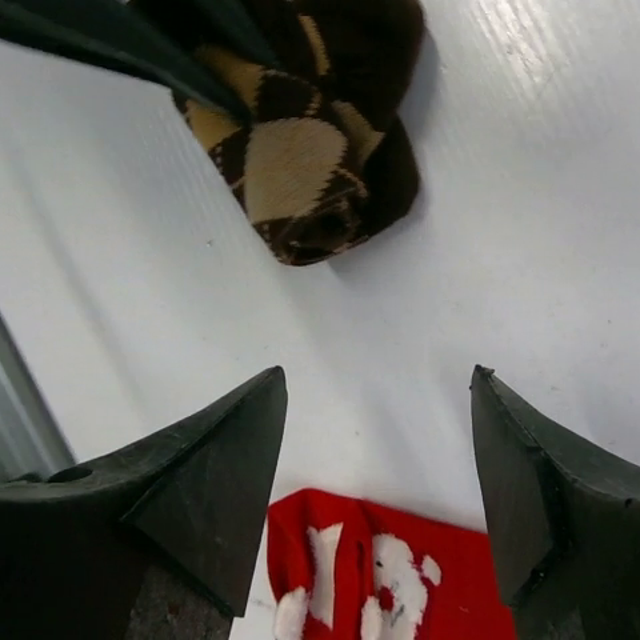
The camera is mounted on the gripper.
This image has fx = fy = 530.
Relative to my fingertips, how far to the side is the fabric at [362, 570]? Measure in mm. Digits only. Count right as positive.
-9

